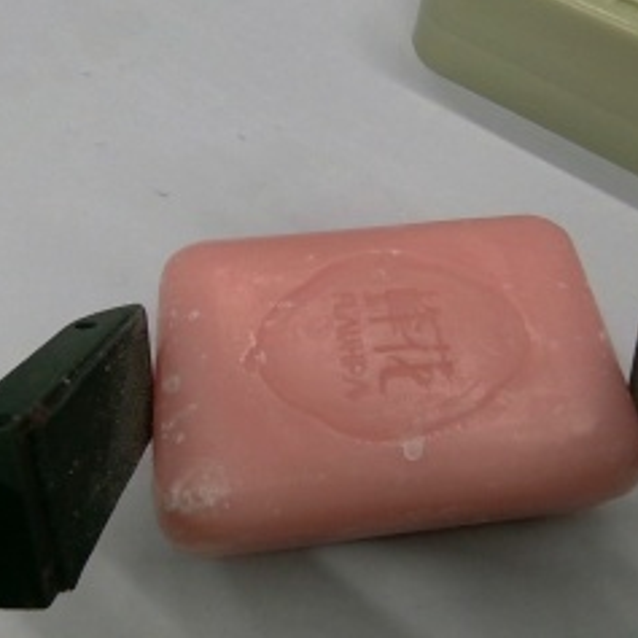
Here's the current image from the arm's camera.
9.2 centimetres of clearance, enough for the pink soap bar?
Yep.
